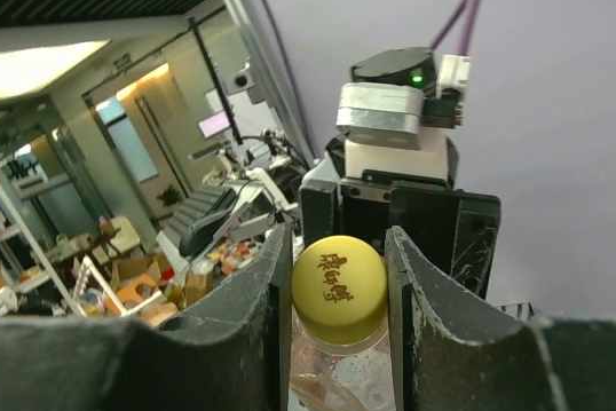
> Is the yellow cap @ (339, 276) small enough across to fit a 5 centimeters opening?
yes
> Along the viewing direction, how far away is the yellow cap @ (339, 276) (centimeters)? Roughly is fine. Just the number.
12
